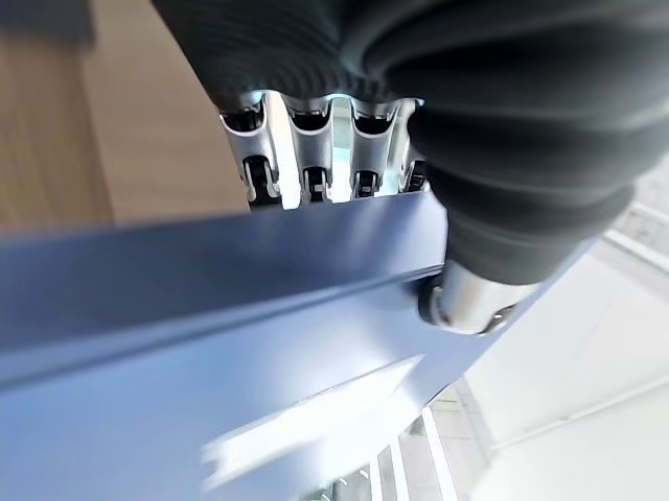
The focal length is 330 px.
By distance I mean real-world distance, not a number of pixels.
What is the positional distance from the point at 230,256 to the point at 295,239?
0.063 ft

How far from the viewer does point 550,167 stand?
0.06m

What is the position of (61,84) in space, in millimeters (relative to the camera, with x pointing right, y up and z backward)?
(-433, 282, -501)

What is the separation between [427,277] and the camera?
0.10m

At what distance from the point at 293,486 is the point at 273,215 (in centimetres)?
19.2

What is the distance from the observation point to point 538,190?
2.32 inches

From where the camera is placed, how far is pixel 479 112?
5.6cm

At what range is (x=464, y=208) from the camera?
0.07 metres

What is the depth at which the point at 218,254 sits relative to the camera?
8.9 centimetres

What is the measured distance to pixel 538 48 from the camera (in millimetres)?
45

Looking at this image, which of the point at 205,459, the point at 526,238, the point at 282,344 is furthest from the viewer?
the point at 205,459

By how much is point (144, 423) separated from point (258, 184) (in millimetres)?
83

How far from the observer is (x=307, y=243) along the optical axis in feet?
0.32

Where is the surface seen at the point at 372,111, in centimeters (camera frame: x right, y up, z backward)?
(1.0, 5.1, -10.7)

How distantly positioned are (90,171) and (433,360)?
2.286 feet

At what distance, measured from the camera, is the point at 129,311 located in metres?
0.08

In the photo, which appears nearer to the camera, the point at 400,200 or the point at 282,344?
the point at 282,344

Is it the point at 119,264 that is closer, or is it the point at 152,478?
the point at 119,264

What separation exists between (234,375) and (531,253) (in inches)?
3.16

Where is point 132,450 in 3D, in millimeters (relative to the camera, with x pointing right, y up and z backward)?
(-58, -51, -91)

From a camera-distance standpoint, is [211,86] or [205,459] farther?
[205,459]

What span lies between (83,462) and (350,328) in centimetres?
7.7

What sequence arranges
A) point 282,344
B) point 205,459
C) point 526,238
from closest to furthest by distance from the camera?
1. point 526,238
2. point 282,344
3. point 205,459
